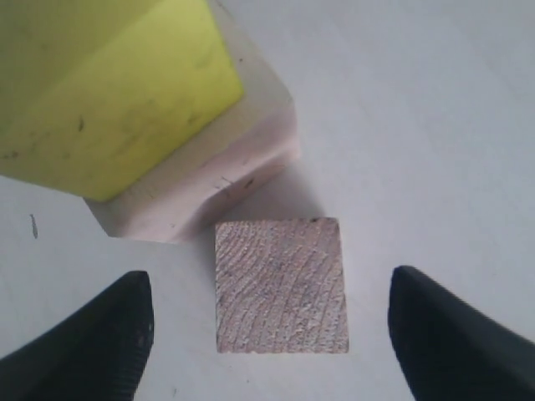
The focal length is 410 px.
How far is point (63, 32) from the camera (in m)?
0.083
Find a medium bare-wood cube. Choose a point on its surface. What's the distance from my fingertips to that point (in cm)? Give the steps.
Where the fingertips would meet: at (271, 299), depth ≈ 12.0 cm
Medium bare-wood cube: at (281, 298), depth ≈ 15.5 cm
Forward = object depth - fingertip depth = 15.5 - 12.0 = 3.5 cm
Right of the fingertips ≈ 0.4 cm
Down from the fingertips ≈ 0.9 cm
Distance = √(forward² + right² + down²) = √(3.5² + 0.4² + 0.9²) = 3.6 cm
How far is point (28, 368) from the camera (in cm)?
7.1
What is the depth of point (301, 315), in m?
0.152
